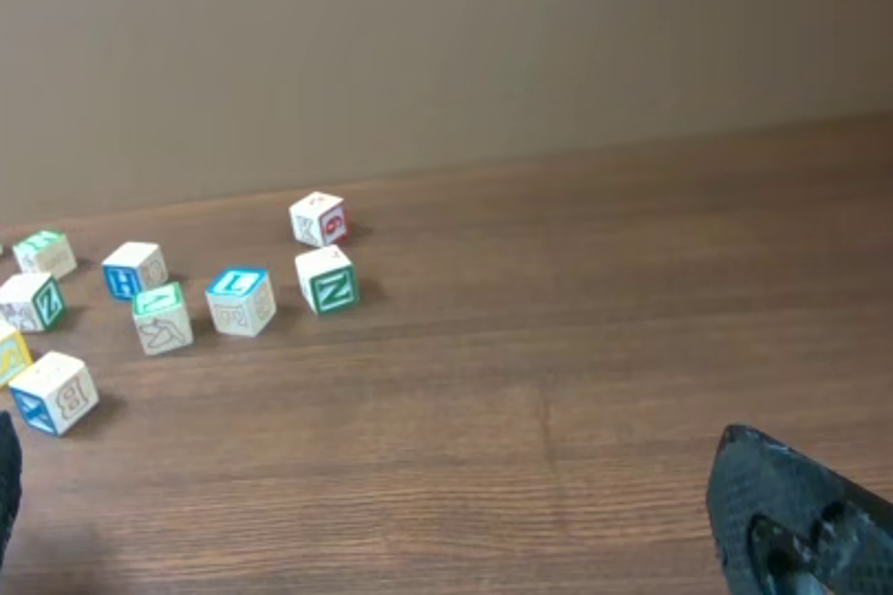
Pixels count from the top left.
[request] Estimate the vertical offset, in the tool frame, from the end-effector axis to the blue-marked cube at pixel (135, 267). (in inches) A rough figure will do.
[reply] 7 down
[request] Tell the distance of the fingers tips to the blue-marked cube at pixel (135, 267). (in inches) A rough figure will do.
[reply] 17
